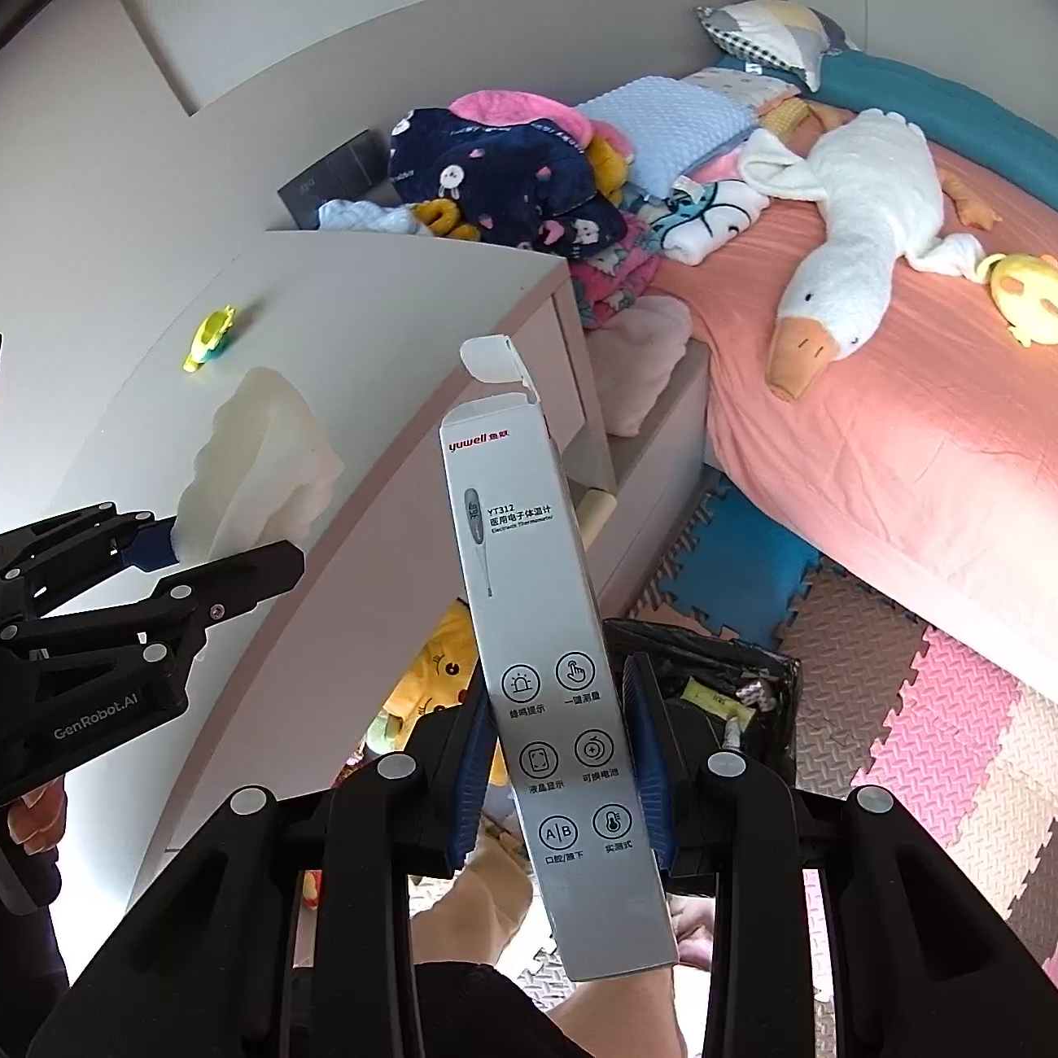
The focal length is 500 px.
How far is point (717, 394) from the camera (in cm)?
71.4
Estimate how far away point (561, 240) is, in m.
0.508
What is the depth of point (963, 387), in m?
0.511
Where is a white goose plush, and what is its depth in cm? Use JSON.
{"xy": [847, 237], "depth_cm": 53.0}
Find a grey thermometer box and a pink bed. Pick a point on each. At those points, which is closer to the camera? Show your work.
Grey thermometer box: at (546, 676), depth: about 10.2 cm
Pink bed: at (971, 456), depth: about 50.0 cm
Compare the depths: 10.2 < 50.0
Answer: grey thermometer box
